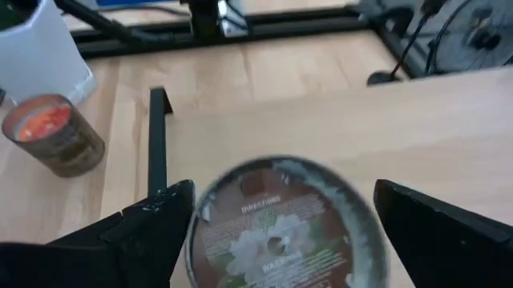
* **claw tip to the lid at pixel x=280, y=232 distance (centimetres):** 2.1
